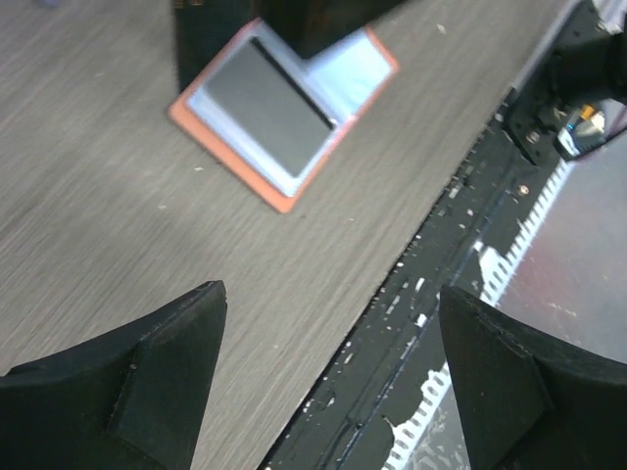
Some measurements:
the dark rectangle @ (253,88) observed depth (meters) = 0.290
the dark rectangle @ (253,88) major axis length (meters) = 0.087
